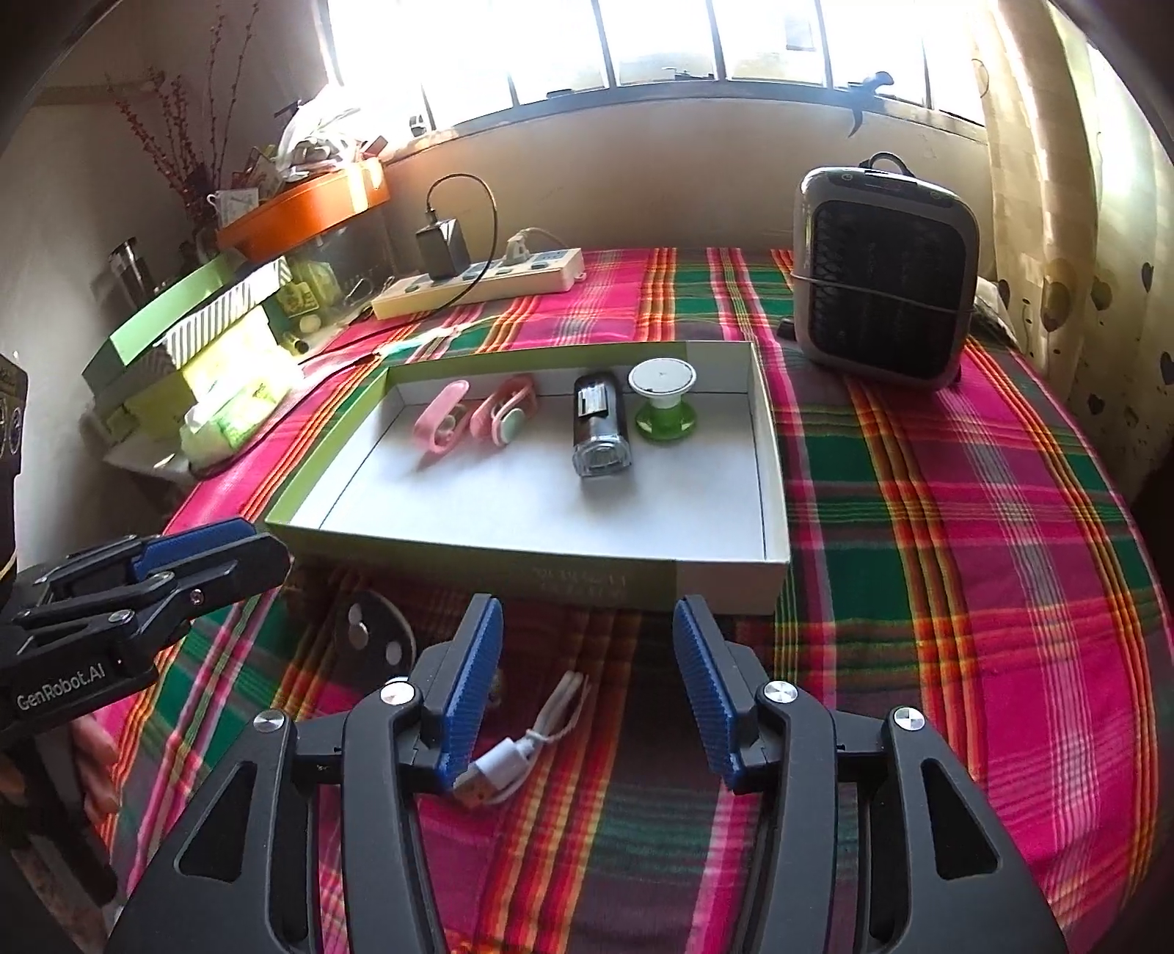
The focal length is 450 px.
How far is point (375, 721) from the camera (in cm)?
6.7
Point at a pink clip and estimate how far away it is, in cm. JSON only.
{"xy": [442, 425], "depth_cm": 26.2}
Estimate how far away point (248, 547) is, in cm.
11.6
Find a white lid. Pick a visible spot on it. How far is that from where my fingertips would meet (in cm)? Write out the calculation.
Where the fingertips would meet: at (587, 617), depth ≈ 12.9 cm
White lid: at (662, 376), depth ≈ 21.9 cm
Forward = object depth − fingertip depth = 21.9 − 12.9 = 9.0 cm
Right of the fingertips ≈ 3.8 cm
Down from the fingertips ≈ -9.5 cm
Total distance = √(forward² + right² + down²) = √(9.0² + 3.8² + (-9.5)²) = 13.6 cm
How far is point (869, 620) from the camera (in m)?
0.14
